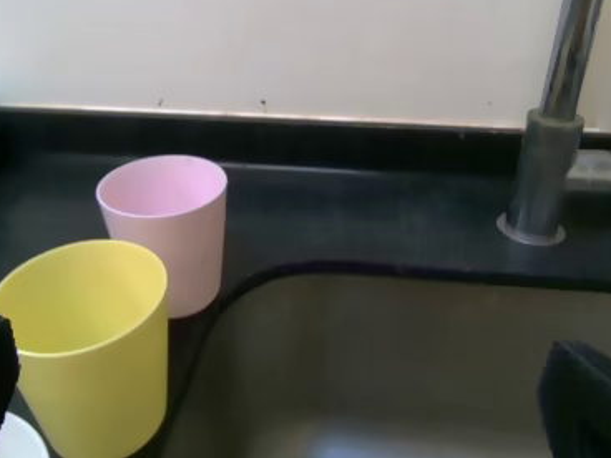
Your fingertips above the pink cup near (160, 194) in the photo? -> No.
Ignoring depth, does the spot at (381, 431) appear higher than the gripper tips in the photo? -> No.
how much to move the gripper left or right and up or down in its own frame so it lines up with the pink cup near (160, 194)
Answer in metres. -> The gripper should go 0.081 metres left and 0.110 metres down.
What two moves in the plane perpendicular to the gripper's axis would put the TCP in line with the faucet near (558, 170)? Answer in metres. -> To center the faucet near (558, 170) on the tool axis, the gripper moves 0.190 metres right and 0.107 metres down.
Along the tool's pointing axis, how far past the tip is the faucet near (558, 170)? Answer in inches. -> That'd be 10.2 inches.
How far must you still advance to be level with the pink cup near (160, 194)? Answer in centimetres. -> 22.8 centimetres along the approach axis.
